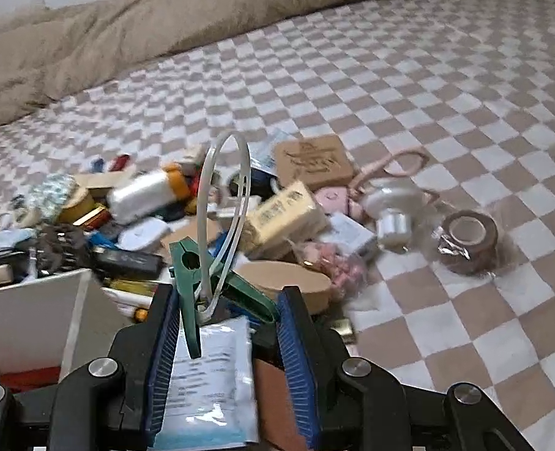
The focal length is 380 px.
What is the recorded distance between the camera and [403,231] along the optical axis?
0.28 metres

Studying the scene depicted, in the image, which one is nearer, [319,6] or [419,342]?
[419,342]

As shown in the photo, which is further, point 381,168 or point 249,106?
point 249,106

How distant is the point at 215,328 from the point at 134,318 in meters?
0.09

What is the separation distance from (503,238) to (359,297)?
0.13m

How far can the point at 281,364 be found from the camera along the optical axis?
22.4cm

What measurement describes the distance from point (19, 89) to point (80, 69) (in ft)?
0.63

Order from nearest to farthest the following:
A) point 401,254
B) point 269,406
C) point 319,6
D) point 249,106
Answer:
point 269,406
point 401,254
point 249,106
point 319,6

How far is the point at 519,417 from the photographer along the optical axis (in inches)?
6.53

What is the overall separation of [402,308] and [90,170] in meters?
0.48

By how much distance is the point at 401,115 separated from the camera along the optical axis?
43.1 cm

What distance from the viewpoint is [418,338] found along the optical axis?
229mm

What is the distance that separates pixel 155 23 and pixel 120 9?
13.9 centimetres

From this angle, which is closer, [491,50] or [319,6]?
[491,50]

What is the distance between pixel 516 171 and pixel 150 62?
849mm

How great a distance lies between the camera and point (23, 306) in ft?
0.63

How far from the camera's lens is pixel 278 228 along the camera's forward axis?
0.954 feet

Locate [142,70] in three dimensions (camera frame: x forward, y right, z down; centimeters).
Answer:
(82.5, -32.3, -38.0)

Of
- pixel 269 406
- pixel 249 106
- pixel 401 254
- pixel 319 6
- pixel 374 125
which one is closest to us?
pixel 269 406

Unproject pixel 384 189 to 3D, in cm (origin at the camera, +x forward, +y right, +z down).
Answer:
(28.2, 8.3, -2.7)

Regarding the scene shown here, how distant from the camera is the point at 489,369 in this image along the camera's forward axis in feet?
0.64

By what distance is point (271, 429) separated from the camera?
0.20 meters

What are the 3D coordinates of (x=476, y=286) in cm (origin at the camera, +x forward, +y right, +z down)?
(24.3, 14.5, 4.5)
